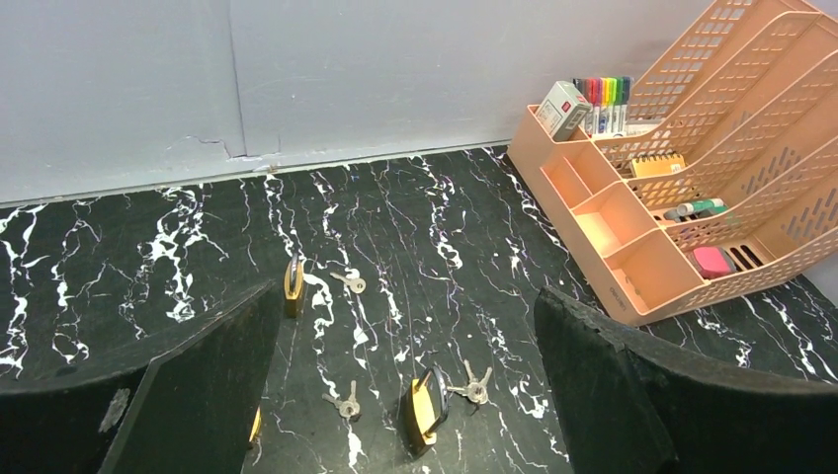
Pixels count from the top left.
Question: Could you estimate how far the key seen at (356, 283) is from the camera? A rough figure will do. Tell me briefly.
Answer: 491mm, roughly.

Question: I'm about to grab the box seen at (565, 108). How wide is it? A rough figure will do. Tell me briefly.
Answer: The box seen at (565, 108): about 60mm.

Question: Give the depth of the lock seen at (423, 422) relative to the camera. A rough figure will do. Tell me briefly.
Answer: Around 370mm.

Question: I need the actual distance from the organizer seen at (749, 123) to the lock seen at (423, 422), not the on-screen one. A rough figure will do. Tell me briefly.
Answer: Looks like 552mm.

